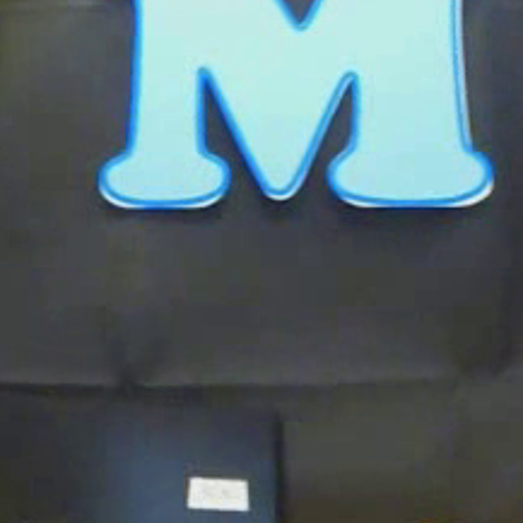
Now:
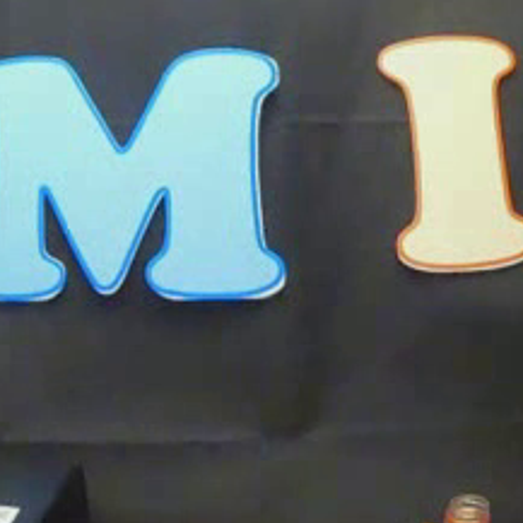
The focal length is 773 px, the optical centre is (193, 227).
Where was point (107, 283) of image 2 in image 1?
[281, 185]
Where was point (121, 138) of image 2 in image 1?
[298, 13]
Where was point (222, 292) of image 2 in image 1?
[419, 199]
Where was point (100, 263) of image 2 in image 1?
[272, 162]
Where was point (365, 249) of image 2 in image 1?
out of view
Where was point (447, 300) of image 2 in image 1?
out of view
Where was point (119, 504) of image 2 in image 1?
[291, 460]
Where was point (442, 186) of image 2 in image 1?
out of view
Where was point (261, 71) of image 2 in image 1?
out of view
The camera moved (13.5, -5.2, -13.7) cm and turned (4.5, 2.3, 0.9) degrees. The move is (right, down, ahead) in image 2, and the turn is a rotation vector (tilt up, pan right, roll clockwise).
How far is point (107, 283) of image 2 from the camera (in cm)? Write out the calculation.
Match in image 1: (281, 185)
Lens distortion: too large to triangulate
Depth by eye ≈ 76.2 cm
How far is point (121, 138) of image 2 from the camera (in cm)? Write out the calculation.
Match in image 1: (298, 13)
Lens distortion: too large to triangulate
Depth by eye ≈ 78.3 cm
